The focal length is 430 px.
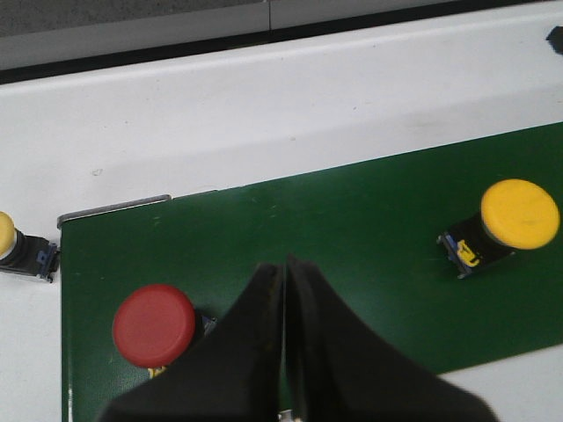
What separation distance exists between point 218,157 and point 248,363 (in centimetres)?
33.4

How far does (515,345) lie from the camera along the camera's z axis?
26.5cm

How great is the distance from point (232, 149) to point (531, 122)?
0.910ft

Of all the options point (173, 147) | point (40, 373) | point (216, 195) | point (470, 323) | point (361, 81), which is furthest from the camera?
point (361, 81)

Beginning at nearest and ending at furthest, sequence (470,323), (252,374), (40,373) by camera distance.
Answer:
(252,374) → (470,323) → (40,373)

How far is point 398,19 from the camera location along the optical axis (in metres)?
0.456

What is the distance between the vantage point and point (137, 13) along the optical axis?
38.7cm

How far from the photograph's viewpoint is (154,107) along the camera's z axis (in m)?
0.416

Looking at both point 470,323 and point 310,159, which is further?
point 310,159

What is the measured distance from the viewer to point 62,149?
399 millimetres

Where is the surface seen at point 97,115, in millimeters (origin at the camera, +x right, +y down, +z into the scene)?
(-176, -72, 414)

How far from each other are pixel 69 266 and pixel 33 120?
0.197 meters

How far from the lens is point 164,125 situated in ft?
1.339

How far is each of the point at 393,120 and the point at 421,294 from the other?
18.6cm

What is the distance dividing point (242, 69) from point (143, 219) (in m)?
0.204

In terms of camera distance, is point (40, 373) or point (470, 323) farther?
point (40, 373)

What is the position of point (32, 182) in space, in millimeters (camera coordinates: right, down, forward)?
(-222, -8, 386)

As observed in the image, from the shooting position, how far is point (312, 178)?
310 mm

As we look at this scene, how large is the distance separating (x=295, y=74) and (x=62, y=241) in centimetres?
26.0

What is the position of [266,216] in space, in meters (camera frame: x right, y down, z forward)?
(-0.011, 0.018, 0.299)

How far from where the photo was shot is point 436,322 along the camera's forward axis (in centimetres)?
27.0

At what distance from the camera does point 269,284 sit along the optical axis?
0.340 feet

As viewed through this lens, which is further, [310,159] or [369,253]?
[310,159]
